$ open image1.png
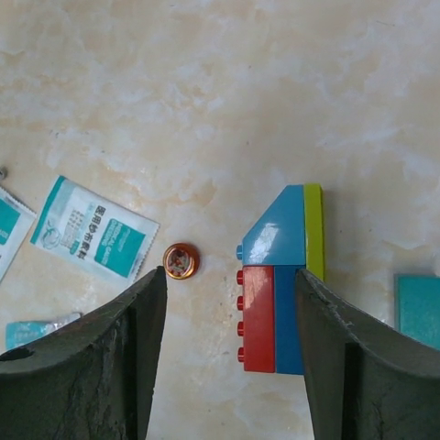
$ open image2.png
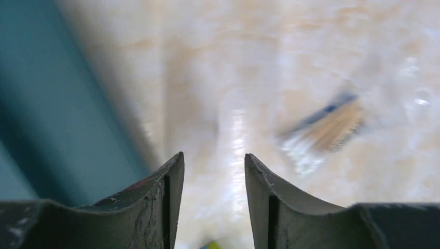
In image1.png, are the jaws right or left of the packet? right
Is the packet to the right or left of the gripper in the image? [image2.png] right
